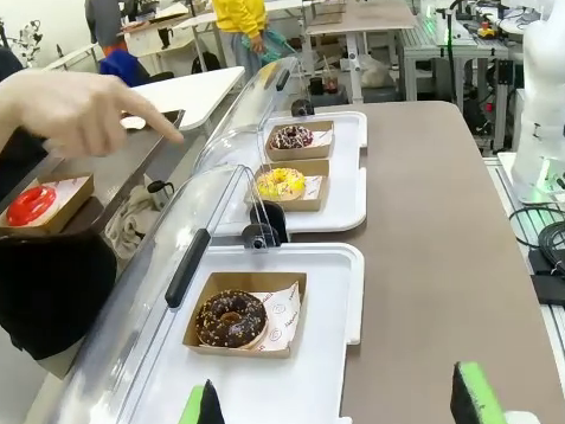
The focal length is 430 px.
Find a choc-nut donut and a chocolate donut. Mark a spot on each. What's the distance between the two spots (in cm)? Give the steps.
Choc-nut donut: pixel (293, 136), depth ≈ 89.5 cm
Chocolate donut: pixel (230, 320), depth ≈ 54.0 cm
Difference across the image ≈ 34.8 cm
Depth difference = 89.5 - 54.0 = 35.5 cm
Distance = √(difference across the image² + depth difference²) = √(34.8² + 35.5²) = 49.7 cm
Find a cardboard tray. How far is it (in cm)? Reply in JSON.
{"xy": [219, 282], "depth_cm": 60.6}
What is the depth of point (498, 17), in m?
2.13
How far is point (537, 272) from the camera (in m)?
0.73
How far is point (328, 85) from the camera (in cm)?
266.3
